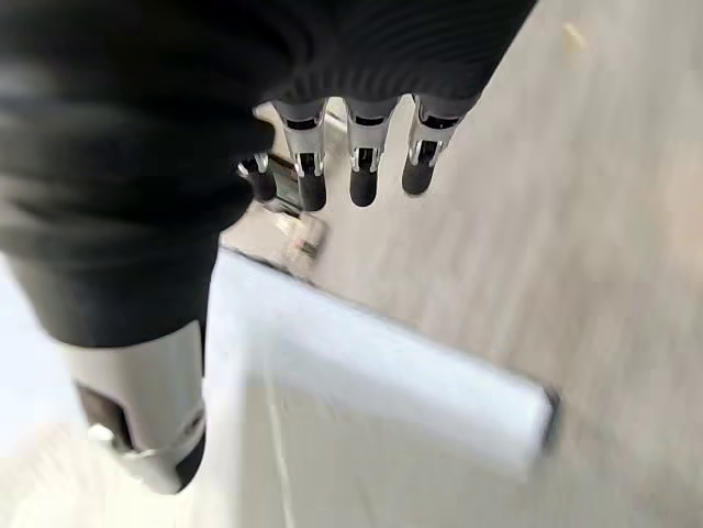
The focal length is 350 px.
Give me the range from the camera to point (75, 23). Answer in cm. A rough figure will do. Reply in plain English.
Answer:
Point (75, 23) is at a depth of 4 cm.
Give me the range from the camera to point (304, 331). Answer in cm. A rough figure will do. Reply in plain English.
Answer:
Point (304, 331) is at a depth of 66 cm.
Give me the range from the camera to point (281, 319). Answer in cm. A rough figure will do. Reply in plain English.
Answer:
Point (281, 319) is at a depth of 66 cm.
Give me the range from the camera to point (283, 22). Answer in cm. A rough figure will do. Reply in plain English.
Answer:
Point (283, 22) is at a depth of 4 cm.
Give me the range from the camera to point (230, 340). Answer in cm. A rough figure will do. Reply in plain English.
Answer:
Point (230, 340) is at a depth of 64 cm.
